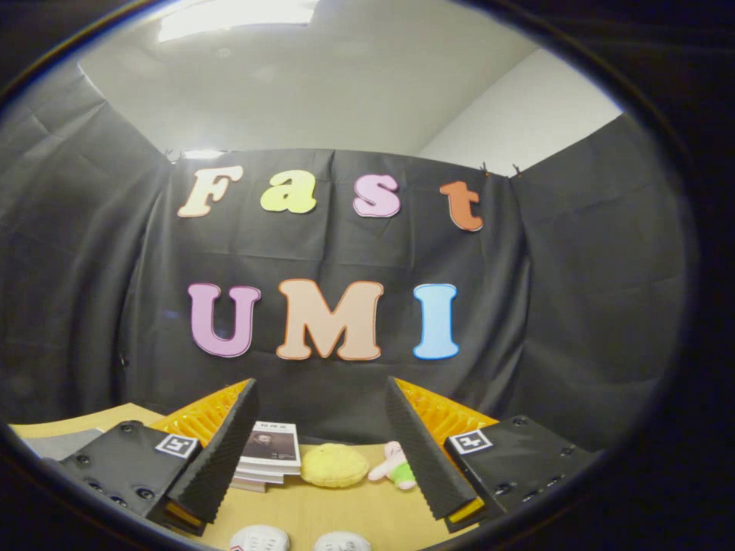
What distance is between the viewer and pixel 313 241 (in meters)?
0.928

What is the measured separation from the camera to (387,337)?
33.78 inches

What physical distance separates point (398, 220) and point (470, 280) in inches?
15.57

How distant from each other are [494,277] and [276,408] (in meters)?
1.012

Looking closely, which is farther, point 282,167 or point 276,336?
point 282,167

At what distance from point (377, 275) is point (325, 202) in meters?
0.406

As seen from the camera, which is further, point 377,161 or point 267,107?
point 267,107

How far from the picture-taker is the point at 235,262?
0.875 meters

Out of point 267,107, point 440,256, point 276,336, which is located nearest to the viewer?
point 276,336

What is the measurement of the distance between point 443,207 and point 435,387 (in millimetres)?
835

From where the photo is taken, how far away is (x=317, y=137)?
2470mm

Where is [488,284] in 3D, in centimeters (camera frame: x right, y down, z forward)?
(49.4, 3.5, 94.2)

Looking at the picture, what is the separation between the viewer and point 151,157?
0.817 metres

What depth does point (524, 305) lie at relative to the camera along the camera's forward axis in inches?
35.91

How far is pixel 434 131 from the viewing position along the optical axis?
239.9cm

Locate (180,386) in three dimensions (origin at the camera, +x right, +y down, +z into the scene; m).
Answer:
(-0.714, 0.506, 0.687)

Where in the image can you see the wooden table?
[328,513]

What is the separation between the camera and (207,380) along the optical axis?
72.3cm
